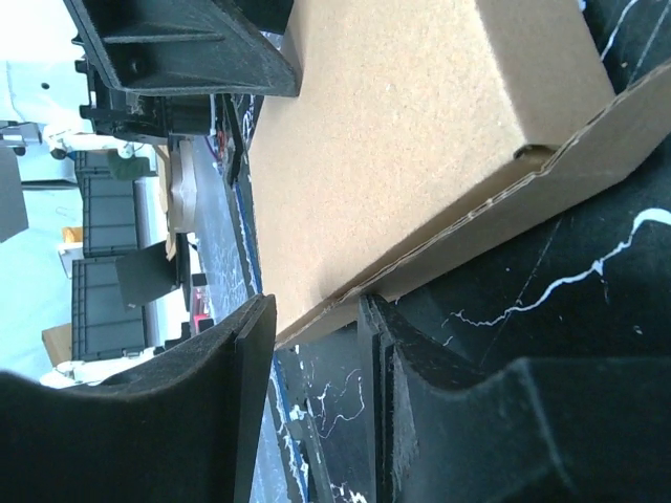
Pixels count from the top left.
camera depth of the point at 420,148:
3.9 inches.
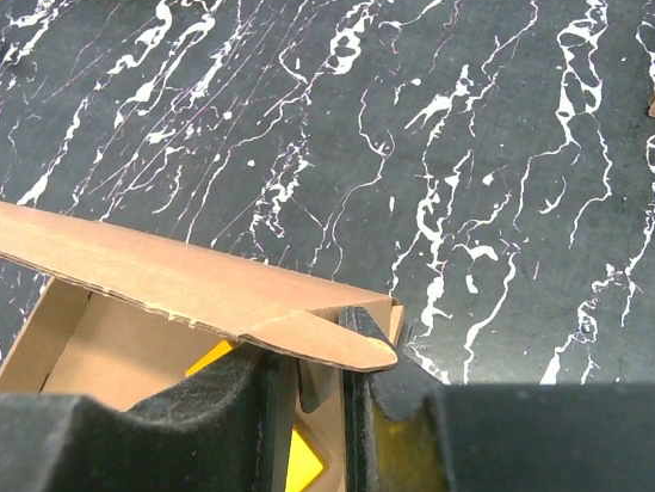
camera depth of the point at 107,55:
15.8 inches.
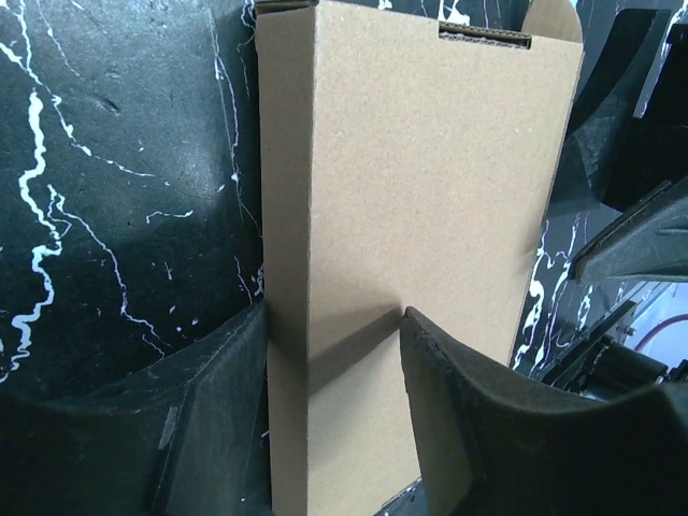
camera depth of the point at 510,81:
5.6 inches.
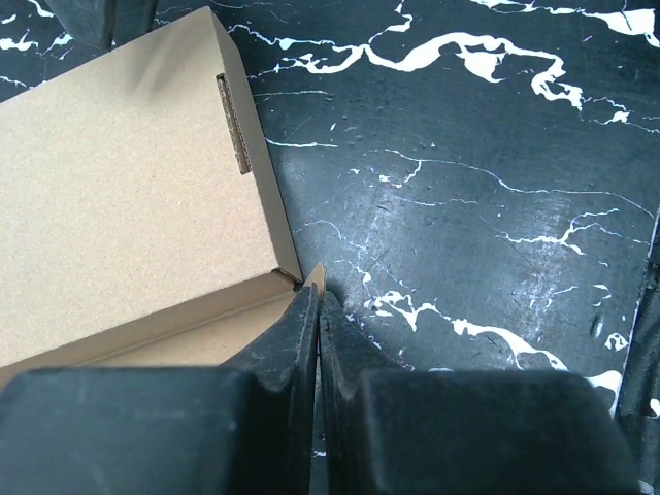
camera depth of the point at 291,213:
7.2 inches.
